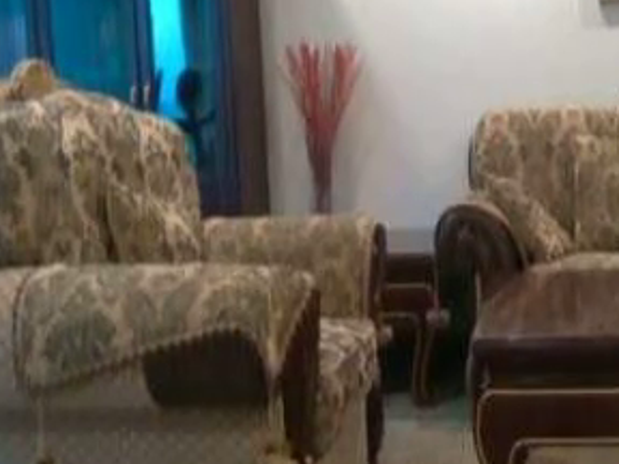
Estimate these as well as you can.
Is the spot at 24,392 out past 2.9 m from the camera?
no

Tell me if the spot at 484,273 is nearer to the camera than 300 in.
yes

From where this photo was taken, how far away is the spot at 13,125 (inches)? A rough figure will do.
70 in

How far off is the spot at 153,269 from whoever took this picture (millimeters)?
1586 mm

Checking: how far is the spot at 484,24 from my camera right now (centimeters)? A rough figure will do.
349 cm

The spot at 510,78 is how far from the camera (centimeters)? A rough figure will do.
347 cm

